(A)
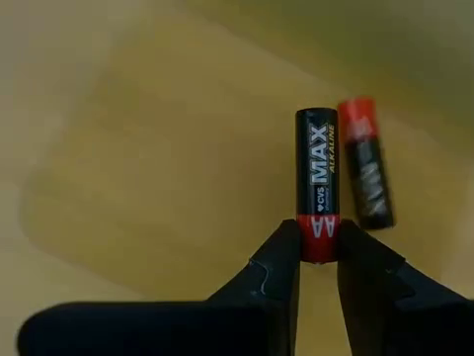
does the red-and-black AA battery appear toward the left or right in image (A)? right
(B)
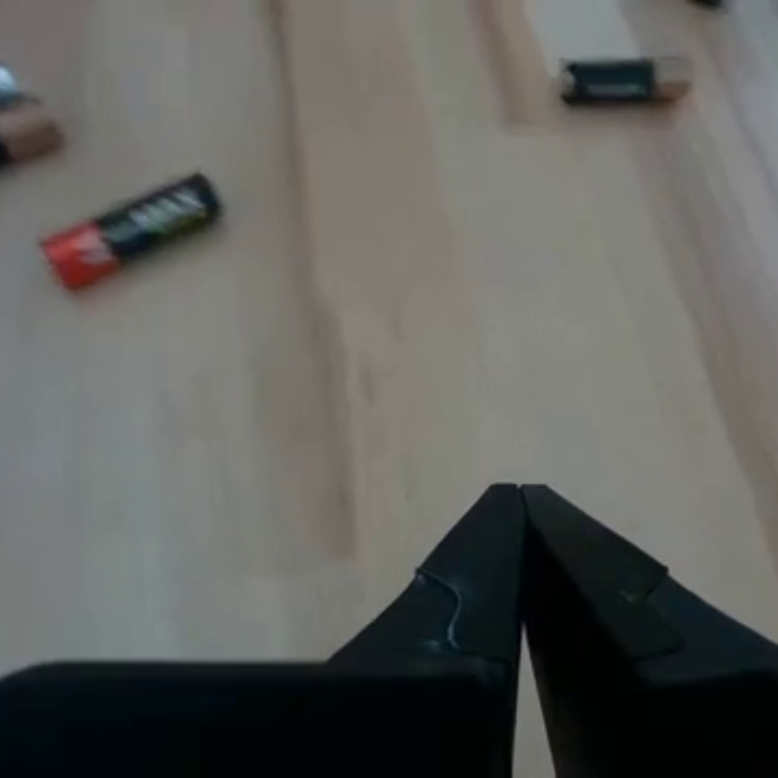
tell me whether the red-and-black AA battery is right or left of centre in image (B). left
